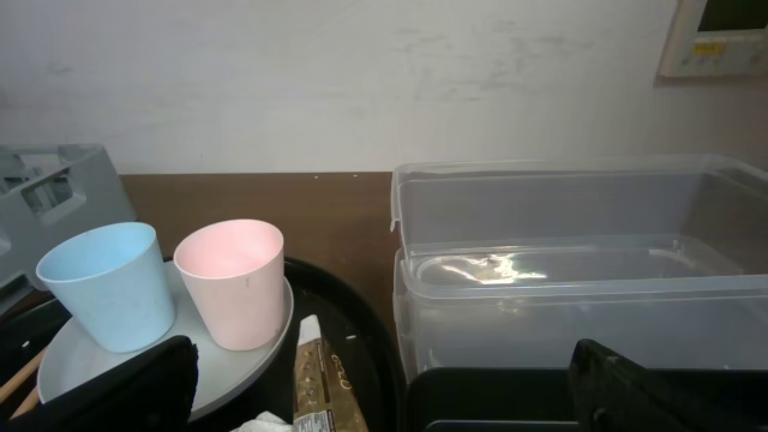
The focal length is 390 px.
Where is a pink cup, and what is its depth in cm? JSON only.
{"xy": [228, 256], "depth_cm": 31.7}
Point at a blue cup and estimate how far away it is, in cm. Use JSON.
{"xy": [102, 274], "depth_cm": 26.4}
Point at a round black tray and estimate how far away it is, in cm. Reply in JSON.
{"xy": [355, 334], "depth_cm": 32.2}
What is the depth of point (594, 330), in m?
0.235
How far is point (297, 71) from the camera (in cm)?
57.1
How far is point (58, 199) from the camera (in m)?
0.429
